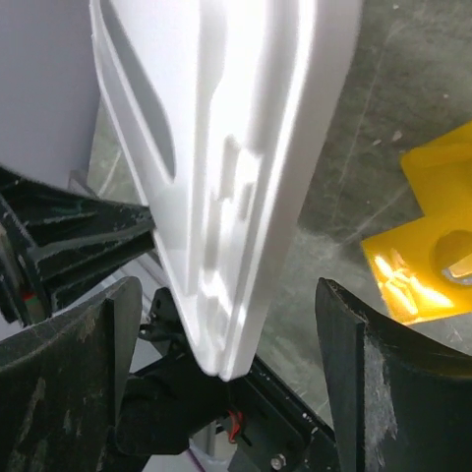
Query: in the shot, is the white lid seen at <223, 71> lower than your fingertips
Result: no
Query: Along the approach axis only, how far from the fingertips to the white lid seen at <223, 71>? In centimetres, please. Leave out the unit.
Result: 1.7
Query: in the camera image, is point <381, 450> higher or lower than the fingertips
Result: lower
